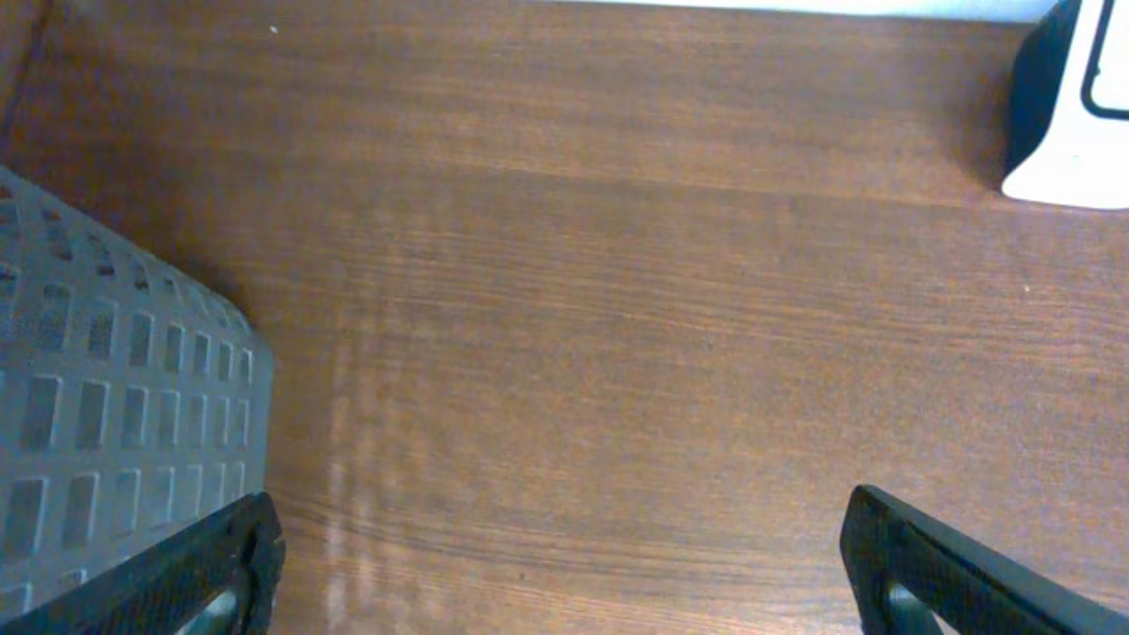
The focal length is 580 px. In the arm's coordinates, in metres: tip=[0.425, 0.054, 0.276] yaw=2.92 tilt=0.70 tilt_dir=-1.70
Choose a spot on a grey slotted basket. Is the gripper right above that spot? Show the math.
Grey slotted basket: at (138, 364)
Going straight down, the gripper lands at: (601, 476)
Error right in the picture ~ -0.209 m
Error up in the picture ~ 0.051 m
Picture right, in the arm's axes = (cos(yaw), sin(yaw)) = (cos(2.92), sin(2.92)) = (-0.976, 0.220)
Picture up, in the arm's axes = (-sin(yaw), cos(yaw)) = (-0.220, -0.976)
Move = error right * picture right + error up * picture up = -0.209 * (-0.976, 0.220) + 0.051 * (-0.220, -0.976) = (0.193, -0.096) m
Target = tip + move = (0.425, 0.054) + (0.193, -0.096) = (0.618, -0.042) m
Length of the move = sqrt(0.193**2 + (-0.096)**2) = 0.216 m
Lined up (within 0.02 m)? 0.216 >= 0.02, so no
